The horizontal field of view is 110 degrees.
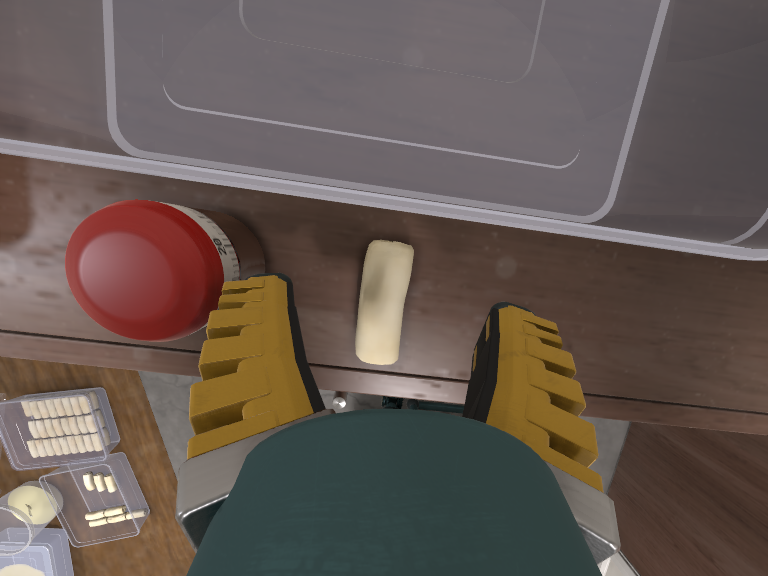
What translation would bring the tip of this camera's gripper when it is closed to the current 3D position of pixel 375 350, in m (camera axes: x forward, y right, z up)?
(0.041, -0.007, -0.020)

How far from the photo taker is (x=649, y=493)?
102.2 centimetres

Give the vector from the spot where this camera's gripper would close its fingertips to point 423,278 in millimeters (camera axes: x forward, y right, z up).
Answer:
(58, 23, 23)

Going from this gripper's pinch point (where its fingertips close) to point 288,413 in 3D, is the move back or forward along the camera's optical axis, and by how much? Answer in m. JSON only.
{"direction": "back", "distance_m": 0.058}

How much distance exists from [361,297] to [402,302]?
2.4cm

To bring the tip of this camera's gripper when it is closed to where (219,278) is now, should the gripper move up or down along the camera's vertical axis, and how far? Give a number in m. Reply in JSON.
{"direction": "up", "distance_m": 0.021}

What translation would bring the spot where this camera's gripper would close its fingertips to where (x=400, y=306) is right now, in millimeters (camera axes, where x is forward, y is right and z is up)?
(39, 7, 6)

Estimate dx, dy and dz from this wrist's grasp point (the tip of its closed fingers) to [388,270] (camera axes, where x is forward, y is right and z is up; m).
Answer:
(0.033, 0.000, 0.026)

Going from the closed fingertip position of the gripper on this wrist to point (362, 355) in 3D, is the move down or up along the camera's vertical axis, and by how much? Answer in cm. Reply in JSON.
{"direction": "down", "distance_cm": 2.3}

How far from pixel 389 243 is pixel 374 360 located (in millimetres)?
68

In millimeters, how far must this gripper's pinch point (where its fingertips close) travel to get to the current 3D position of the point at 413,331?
68

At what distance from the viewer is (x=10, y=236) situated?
162 millimetres

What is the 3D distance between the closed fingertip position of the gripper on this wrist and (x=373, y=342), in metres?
0.044

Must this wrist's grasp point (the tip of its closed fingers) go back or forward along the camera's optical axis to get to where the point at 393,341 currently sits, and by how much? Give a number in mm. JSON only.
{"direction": "forward", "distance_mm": 42}

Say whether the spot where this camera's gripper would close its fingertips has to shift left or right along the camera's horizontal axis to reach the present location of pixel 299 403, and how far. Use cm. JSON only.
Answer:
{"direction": "left", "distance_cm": 2.2}

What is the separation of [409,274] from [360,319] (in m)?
0.038

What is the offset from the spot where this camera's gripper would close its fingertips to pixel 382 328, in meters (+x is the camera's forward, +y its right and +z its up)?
(0.039, -0.003, -0.007)

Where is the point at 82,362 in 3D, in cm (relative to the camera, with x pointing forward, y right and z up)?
(17.9, -19.9, -4.9)

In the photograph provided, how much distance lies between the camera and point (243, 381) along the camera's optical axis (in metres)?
0.064

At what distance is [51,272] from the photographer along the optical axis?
0.167m
